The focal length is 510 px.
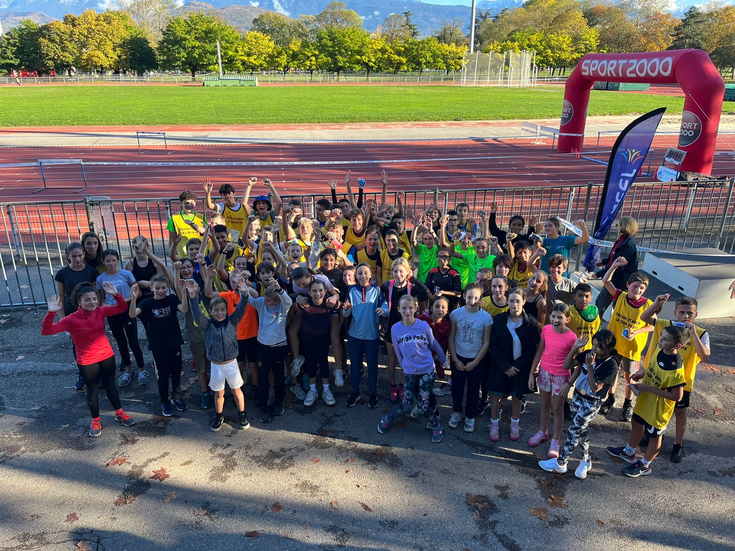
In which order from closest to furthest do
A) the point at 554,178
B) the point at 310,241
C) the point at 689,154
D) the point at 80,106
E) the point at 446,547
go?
the point at 446,547 → the point at 310,241 → the point at 689,154 → the point at 554,178 → the point at 80,106

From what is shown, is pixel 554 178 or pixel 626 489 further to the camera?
pixel 554 178

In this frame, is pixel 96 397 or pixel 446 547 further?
pixel 96 397

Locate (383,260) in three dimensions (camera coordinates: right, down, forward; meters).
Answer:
(0.21, -0.20, 6.68)

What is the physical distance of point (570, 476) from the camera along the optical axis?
4812mm

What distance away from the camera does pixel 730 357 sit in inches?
269

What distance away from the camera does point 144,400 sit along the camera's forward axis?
5965mm

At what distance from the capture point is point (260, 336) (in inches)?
221

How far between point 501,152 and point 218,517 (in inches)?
880

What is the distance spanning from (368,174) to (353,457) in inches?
605

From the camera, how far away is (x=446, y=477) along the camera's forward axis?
15.7ft

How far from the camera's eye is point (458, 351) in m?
5.30

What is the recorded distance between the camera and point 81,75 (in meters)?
79.1

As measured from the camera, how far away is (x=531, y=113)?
36.5m

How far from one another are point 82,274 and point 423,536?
473 cm

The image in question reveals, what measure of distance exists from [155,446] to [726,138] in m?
33.7

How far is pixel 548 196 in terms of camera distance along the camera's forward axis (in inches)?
599

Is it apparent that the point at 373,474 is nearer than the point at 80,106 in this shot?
Yes

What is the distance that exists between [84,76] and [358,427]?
3583 inches

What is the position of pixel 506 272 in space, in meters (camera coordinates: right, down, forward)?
(1.56, -0.04, 5.71)

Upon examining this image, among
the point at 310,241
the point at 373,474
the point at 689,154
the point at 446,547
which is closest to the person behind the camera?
the point at 446,547

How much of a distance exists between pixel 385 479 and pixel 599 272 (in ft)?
13.5

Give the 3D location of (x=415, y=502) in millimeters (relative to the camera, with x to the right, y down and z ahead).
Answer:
(425, 2003, 4465)
